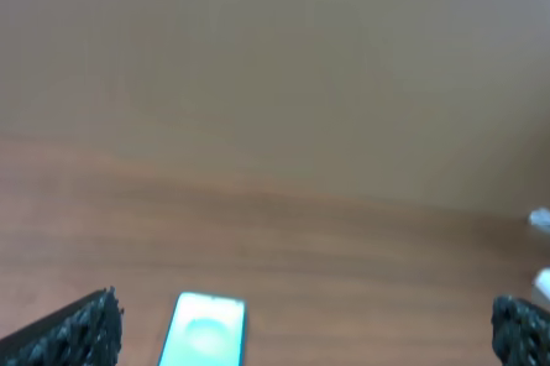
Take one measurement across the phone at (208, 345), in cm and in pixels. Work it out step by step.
True size ≈ 6.8 cm
Edges: (165, 342), (242, 349)
Apparent size = √((242 - 165)² + (349 - 342)²) = 77 px
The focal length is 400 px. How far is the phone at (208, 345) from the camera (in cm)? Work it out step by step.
Distance = focal length × true size / apparent size = 400 × 6.8 / 77 = 35.3 cm
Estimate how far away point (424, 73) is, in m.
0.672
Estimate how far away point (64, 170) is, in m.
0.549
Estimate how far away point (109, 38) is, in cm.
52.9
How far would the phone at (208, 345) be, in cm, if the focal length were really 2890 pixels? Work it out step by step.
Distance = focal length × true size / apparent size = 2890 × 6.8 / 77 = 255.2 cm
